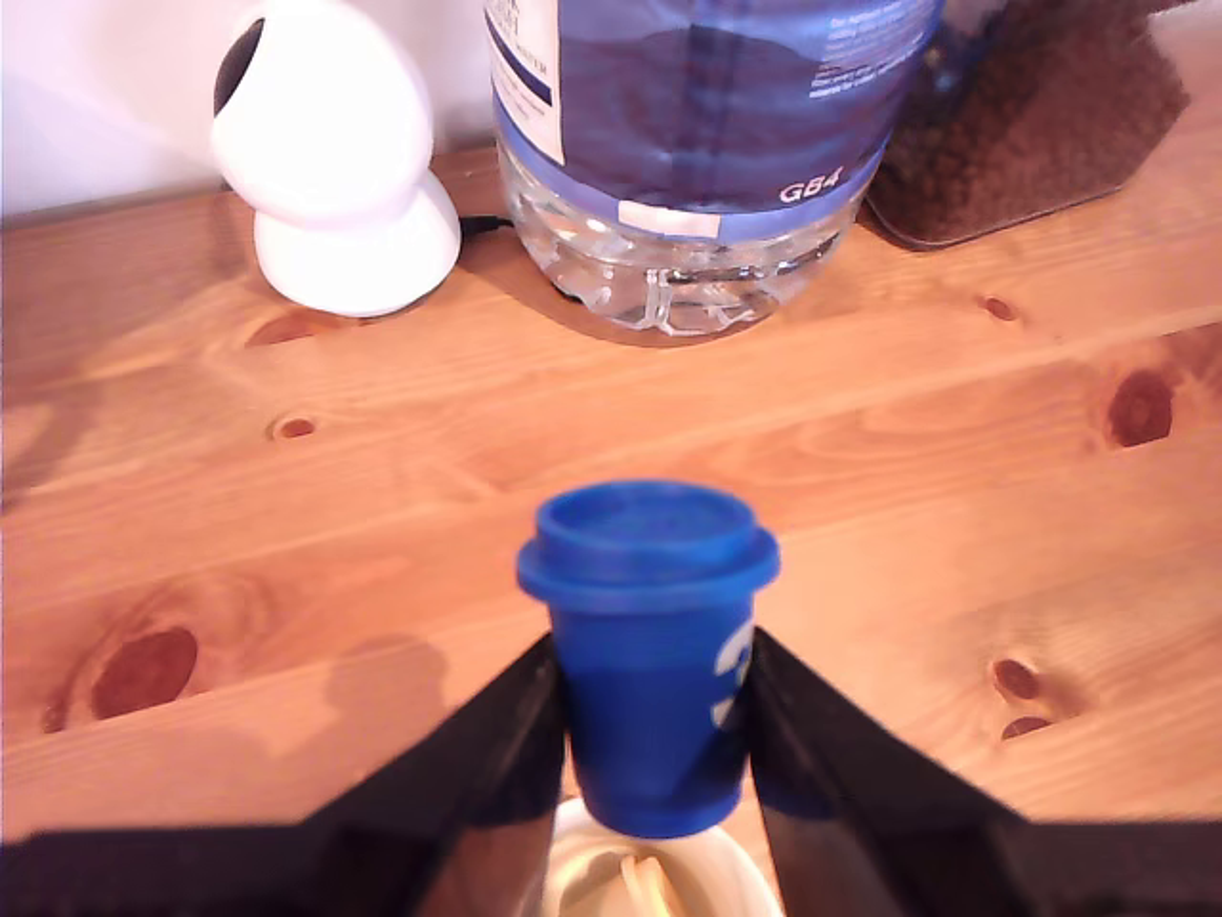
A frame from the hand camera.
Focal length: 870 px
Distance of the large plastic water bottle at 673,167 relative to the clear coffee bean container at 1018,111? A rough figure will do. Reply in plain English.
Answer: From the clear coffee bean container at 1018,111 to the large plastic water bottle at 673,167 it is 18 cm.
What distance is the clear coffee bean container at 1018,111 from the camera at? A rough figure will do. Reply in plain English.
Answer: Along the camera's viewing axis, the clear coffee bean container at 1018,111 is 36 cm out.
